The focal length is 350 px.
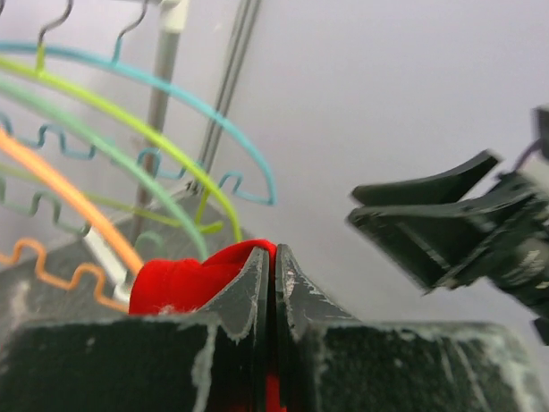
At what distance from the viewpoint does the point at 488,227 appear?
0.231m

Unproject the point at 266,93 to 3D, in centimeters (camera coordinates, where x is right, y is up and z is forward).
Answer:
(-1.8, 26.7, 82.6)

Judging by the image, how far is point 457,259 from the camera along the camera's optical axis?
0.808 feet

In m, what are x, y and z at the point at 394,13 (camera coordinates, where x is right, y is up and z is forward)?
(0.223, 0.356, 0.636)

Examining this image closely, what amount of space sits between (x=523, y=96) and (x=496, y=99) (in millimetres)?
39

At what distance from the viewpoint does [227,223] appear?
94.6 centimetres

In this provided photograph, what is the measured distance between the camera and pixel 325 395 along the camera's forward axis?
3.0 cm

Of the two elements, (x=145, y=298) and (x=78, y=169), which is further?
(x=78, y=169)

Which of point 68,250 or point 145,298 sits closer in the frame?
point 145,298

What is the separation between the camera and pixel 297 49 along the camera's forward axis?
75.3 centimetres

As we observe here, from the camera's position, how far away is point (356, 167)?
2.524ft

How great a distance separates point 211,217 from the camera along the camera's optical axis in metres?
0.939

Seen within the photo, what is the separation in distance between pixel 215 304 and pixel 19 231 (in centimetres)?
69.0

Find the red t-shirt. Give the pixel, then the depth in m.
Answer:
(189, 281), 0.170 m

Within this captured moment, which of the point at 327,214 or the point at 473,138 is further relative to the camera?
the point at 327,214

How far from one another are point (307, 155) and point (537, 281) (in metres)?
0.609

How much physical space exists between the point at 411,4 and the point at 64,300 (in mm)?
817

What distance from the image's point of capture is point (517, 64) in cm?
56.8
